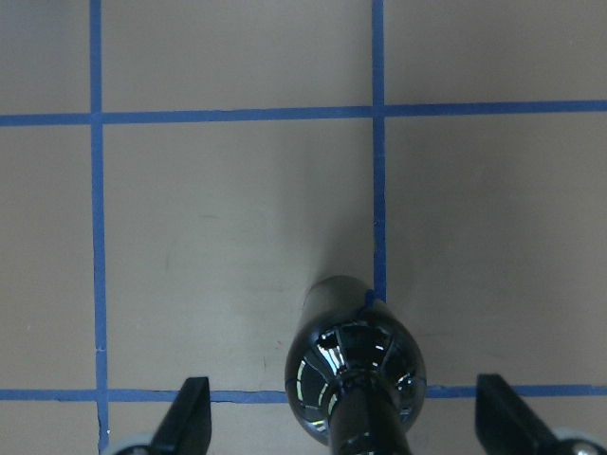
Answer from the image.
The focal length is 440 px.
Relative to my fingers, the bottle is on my right.
